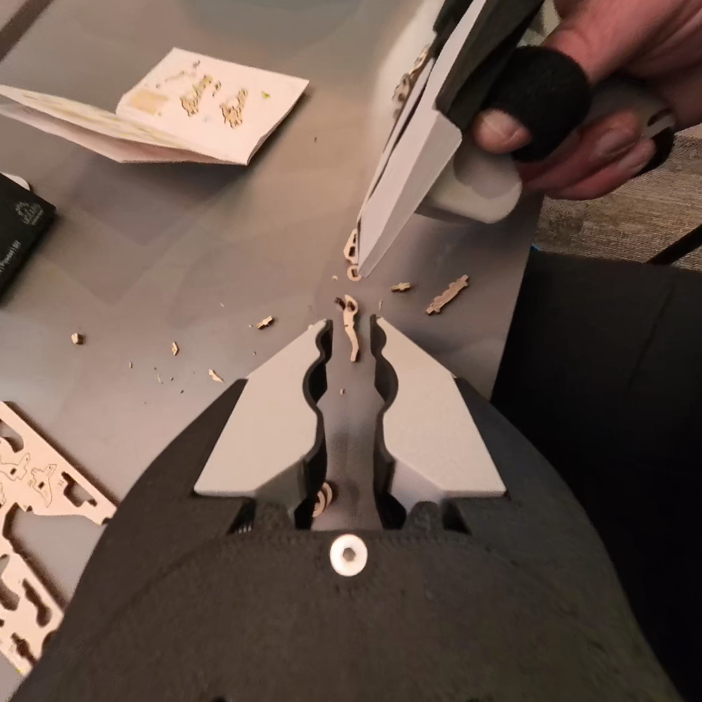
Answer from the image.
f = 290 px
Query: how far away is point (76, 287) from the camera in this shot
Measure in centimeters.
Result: 22.1cm.
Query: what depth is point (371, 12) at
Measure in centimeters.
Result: 25.4cm.
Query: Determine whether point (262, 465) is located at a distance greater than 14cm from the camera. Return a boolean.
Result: False
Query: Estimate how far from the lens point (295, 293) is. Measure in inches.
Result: 7.5in.
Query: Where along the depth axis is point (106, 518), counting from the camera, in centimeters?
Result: 16.8cm.
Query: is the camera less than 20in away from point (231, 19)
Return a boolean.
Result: True
